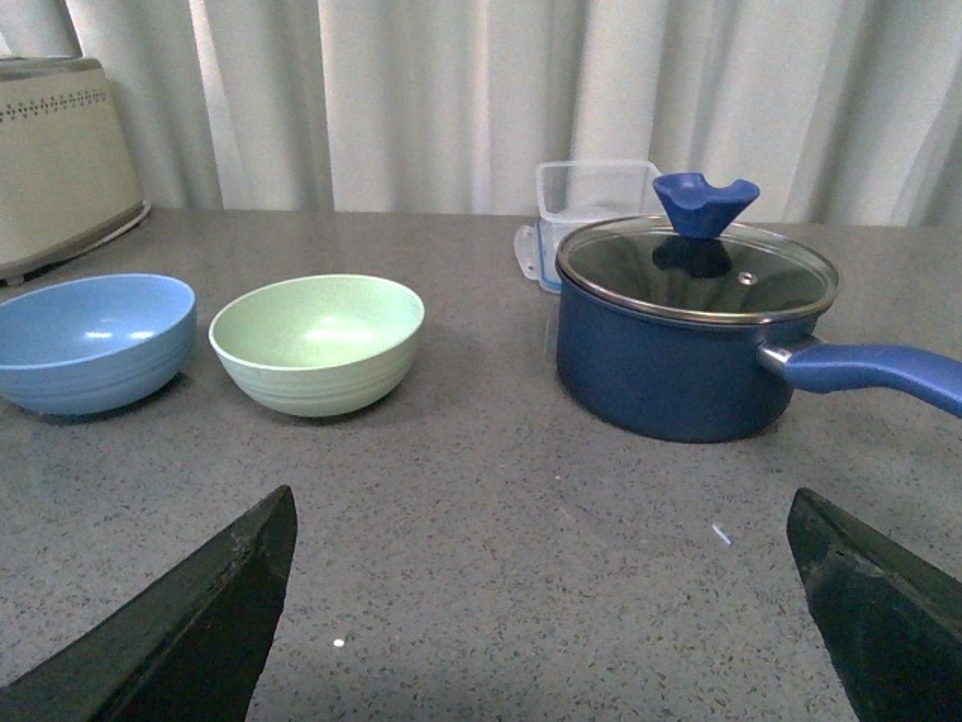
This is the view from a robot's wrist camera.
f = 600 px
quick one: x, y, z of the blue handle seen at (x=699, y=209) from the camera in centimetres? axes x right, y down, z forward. 12.5, -9.1, 34.3
